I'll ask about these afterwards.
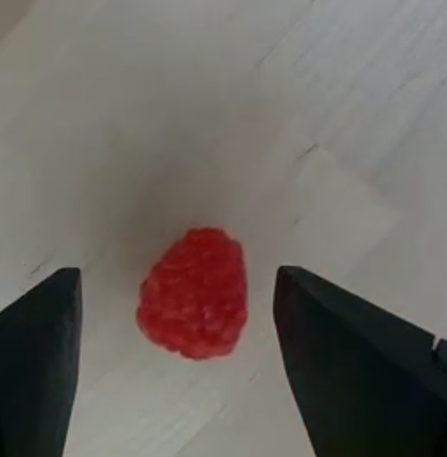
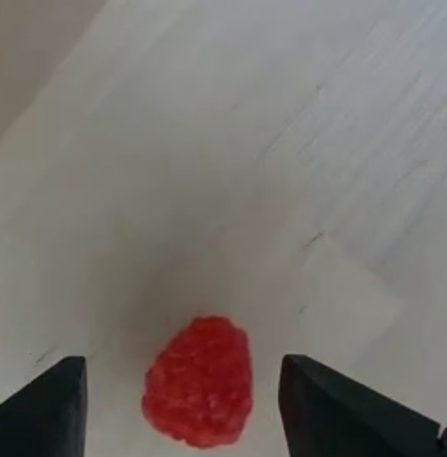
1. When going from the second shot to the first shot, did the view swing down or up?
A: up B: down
B: down
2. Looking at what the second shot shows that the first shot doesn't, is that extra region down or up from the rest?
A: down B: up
B: up
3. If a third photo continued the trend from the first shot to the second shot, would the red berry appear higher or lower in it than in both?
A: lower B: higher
A: lower
